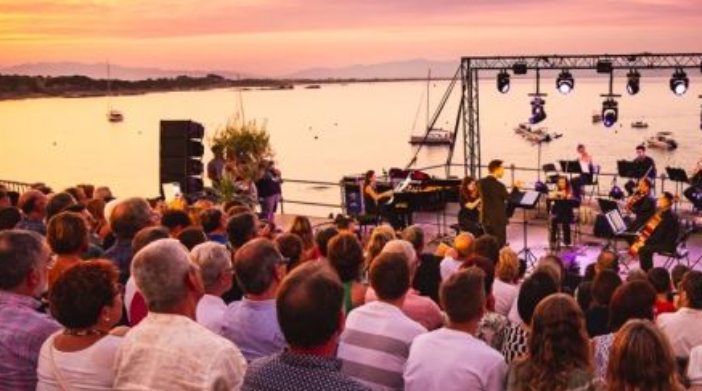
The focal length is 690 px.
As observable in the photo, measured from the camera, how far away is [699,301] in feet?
14.9

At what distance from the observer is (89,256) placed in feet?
17.9

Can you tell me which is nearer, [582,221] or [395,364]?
[395,364]

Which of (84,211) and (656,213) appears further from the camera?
(656,213)

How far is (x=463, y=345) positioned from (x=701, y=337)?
2098mm

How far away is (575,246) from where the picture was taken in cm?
1380

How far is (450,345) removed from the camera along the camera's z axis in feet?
10.5

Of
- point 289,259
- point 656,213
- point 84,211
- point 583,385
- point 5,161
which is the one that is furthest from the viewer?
point 5,161

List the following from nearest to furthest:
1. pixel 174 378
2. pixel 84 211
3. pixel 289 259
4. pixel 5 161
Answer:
pixel 174 378 → pixel 289 259 → pixel 84 211 → pixel 5 161

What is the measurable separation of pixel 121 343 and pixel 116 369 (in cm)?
11

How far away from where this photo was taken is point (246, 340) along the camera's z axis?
3.47 m

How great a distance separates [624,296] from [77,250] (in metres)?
3.47

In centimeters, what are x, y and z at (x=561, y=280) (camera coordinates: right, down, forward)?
(175, 71, 575)

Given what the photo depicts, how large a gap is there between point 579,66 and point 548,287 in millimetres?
13561

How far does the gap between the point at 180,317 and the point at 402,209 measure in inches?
530

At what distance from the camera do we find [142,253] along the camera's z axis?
293 centimetres

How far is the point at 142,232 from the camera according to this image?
4.83m

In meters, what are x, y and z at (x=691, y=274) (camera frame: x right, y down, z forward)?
(2.23, 0.52, 4.55)

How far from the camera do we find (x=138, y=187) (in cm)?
4077

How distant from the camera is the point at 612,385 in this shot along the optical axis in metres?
3.08

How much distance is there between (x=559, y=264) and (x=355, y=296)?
2050 millimetres

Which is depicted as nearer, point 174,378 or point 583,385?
point 174,378

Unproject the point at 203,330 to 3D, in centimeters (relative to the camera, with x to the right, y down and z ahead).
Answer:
(-59, 54, 274)
